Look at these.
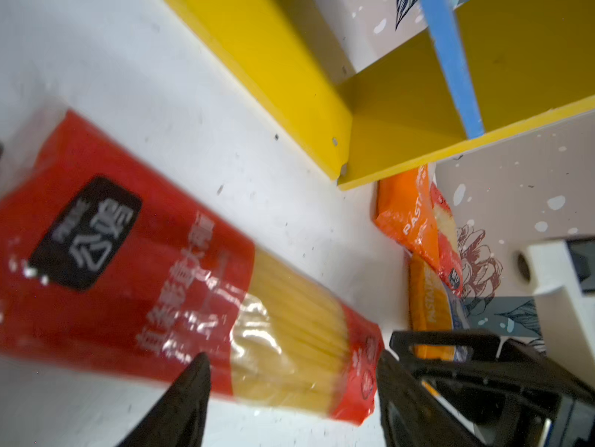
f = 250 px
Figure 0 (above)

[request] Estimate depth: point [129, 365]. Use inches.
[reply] 4 inches
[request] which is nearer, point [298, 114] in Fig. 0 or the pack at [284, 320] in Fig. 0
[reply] the pack at [284, 320] in Fig. 0
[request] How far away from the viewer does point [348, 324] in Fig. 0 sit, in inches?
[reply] 8 inches
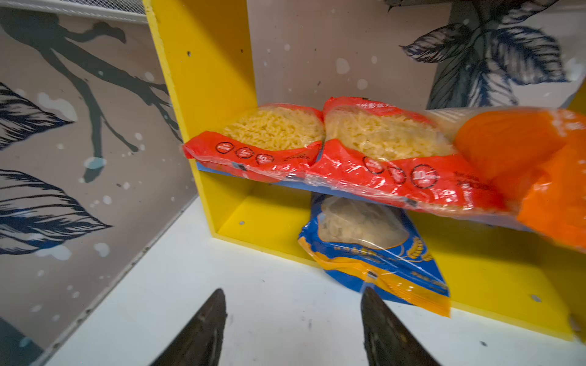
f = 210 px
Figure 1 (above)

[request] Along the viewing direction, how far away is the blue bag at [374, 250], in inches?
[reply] 10 inches
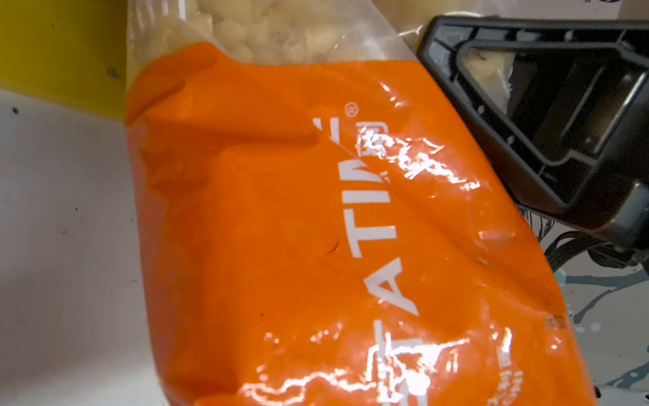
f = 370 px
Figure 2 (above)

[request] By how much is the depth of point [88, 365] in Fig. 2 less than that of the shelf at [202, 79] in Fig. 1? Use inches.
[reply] 4 inches
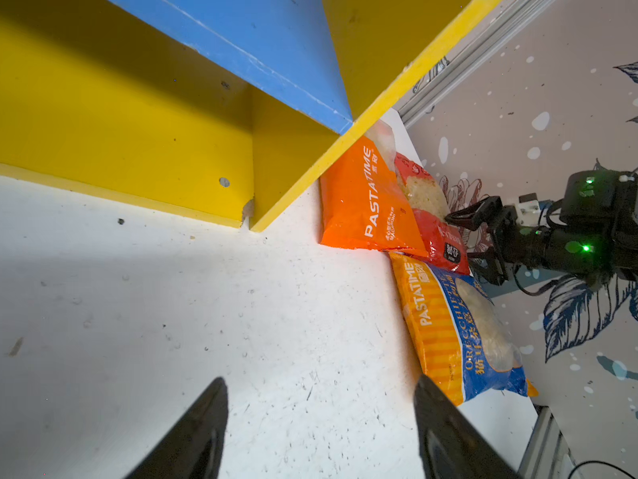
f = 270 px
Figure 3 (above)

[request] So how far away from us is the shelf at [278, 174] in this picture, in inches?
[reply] 9 inches
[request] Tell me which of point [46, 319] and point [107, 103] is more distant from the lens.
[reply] point [107, 103]
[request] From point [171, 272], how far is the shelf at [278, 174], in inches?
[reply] 4 inches
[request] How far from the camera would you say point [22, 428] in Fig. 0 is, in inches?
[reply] 4 inches
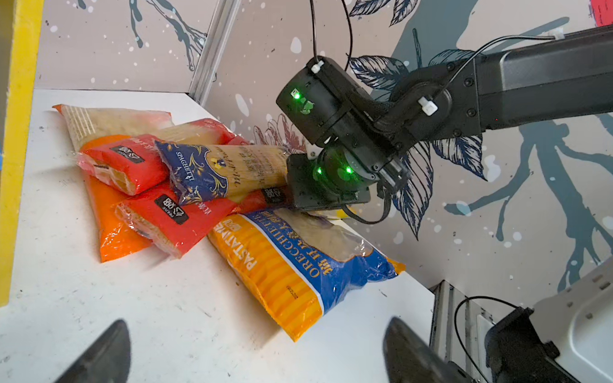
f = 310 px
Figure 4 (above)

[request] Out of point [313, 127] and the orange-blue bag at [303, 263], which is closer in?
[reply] point [313, 127]
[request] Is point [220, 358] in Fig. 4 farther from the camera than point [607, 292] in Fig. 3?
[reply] no
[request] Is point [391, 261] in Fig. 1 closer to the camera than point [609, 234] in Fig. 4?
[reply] yes
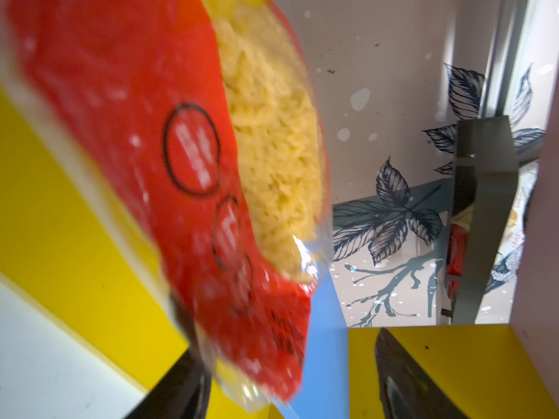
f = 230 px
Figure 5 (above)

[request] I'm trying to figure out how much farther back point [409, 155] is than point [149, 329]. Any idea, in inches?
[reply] 7 inches
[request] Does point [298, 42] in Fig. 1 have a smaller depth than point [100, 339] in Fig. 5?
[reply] no
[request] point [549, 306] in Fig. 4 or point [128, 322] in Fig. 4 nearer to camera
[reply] point [128, 322] in Fig. 4
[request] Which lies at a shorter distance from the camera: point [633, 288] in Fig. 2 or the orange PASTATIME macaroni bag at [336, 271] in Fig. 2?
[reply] the orange PASTATIME macaroni bag at [336, 271] in Fig. 2
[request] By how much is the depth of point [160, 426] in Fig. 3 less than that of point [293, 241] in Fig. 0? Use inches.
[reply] 2 inches
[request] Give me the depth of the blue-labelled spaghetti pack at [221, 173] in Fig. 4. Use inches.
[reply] 15 inches
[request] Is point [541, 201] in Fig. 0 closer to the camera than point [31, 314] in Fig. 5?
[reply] no
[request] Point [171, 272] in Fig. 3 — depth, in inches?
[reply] 8 inches
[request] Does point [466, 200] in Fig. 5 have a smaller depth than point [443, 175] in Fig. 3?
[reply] yes
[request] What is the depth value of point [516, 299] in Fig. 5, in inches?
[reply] 13 inches
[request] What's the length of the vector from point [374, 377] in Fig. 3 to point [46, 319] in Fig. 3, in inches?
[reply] 11 inches
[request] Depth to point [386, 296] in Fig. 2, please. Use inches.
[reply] 4 inches
